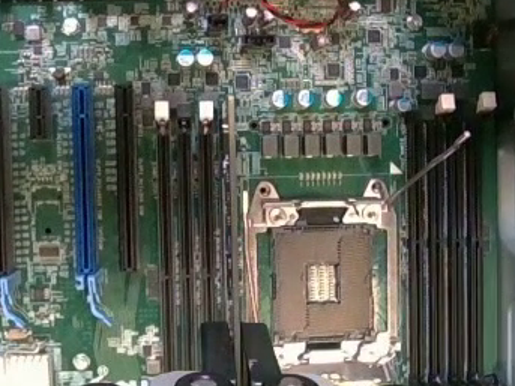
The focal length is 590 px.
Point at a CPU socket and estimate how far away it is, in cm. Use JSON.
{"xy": [316, 277], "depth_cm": 29.5}
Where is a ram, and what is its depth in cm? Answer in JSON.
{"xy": [233, 229], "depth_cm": 28.9}
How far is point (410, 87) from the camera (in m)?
0.30
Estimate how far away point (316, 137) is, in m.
0.29
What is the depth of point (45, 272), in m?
0.29
